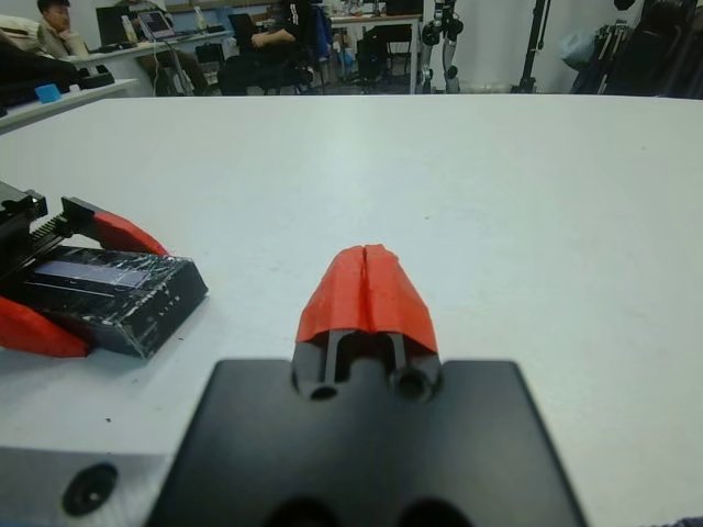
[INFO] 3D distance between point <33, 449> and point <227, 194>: 23 centimetres.
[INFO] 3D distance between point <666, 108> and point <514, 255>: 51 centimetres.
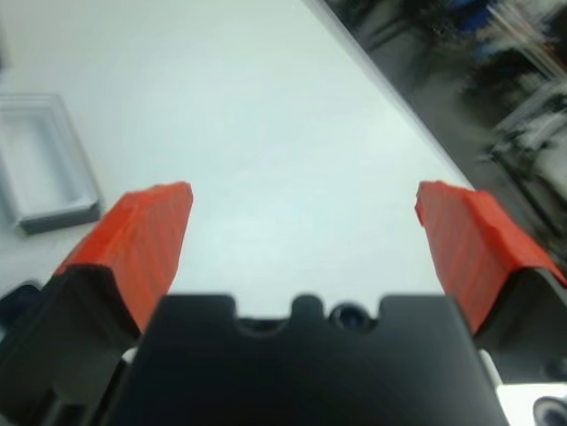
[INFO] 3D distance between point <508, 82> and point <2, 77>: 323 centimetres.
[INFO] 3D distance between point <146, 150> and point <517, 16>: 314 centimetres.
